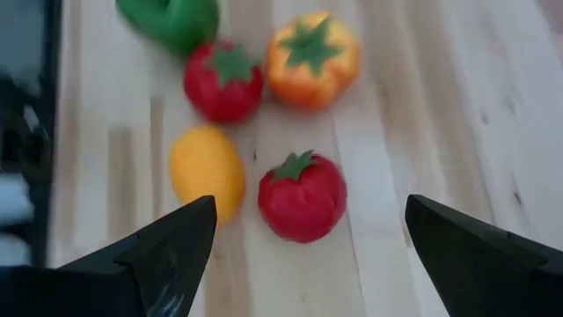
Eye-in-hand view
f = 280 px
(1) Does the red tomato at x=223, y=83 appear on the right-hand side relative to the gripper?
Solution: No
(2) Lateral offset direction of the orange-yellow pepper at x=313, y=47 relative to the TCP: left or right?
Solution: right
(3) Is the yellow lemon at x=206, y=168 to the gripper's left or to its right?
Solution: left
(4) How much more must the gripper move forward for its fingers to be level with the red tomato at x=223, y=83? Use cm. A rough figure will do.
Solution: 13
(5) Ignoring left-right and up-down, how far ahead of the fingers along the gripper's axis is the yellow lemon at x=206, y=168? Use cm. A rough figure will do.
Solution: 11
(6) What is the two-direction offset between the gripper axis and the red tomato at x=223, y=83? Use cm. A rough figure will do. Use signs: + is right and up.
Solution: [-6, 4]
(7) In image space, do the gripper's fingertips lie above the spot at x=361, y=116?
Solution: No
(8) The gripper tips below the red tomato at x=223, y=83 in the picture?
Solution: Yes
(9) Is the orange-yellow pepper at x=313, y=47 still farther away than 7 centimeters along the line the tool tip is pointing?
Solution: Yes
